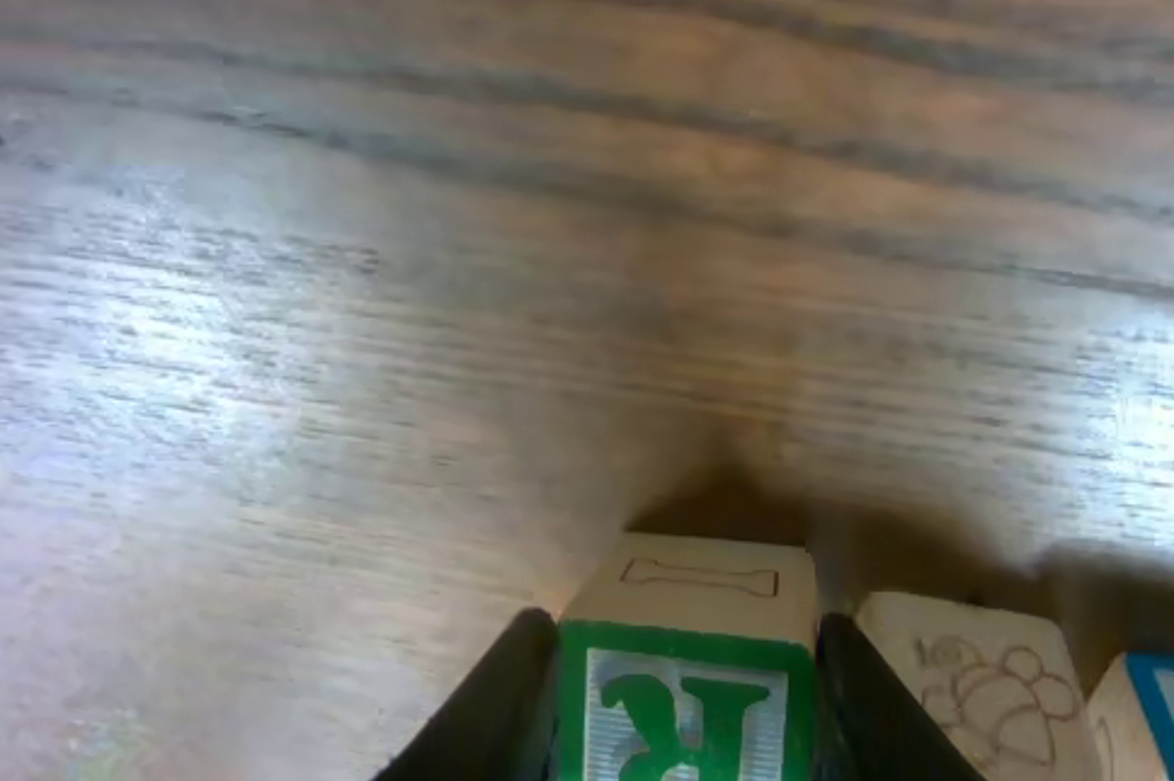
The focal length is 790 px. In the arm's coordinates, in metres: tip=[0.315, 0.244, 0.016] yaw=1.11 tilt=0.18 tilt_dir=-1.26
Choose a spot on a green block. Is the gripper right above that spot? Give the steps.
Green block: pixel (687, 728)
Where the gripper would land: (680, 654)
Offset right in the image ≈ 0.002 m
Offset up in the image ≈ 0.003 m
Image right, in the arm's axes = (cos(yaw), sin(yaw)) = (cos(1.11), sin(1.11)) = (0.445, 0.896)
Image up, in the arm's axes = (-sin(yaw), cos(yaw)) = (-0.896, 0.445)
Move = offset right × image right + offset up × image up = 0.002 × (0.445, 0.896) + 0.003 × (-0.896, 0.445) = (-0.002, 0.003) m
Target = tip + move = (0.315, 0.244) + (-0.002, 0.003) = (0.313, 0.247) m
Length of the move = √((-0.002)² + 0.003²) = 0.004 m
Lined up (within 0.02 m)? 0.004 < 0.02, so yes
